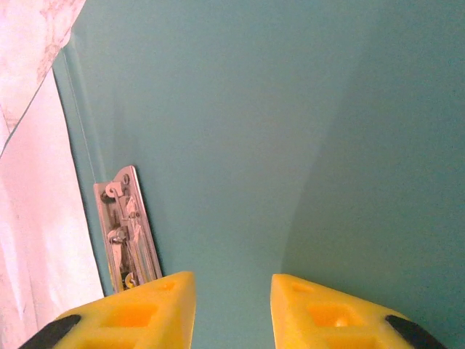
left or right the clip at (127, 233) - Left.
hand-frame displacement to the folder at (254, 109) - Right by 0.006 metres; up by 0.052 metres; forward by 0.025 metres.
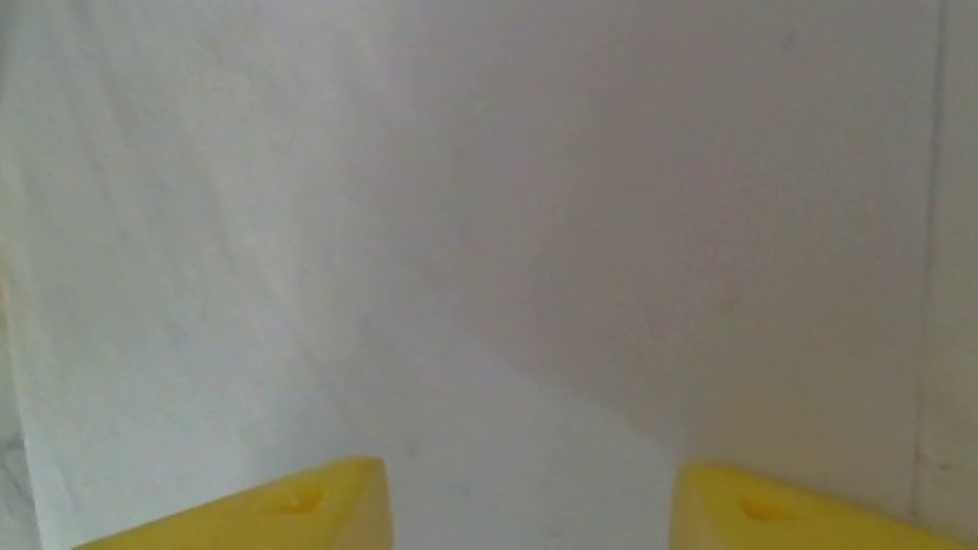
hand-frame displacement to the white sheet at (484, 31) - Left by 0.006 metres; up by 0.044 metres; forward by 0.028 metres.
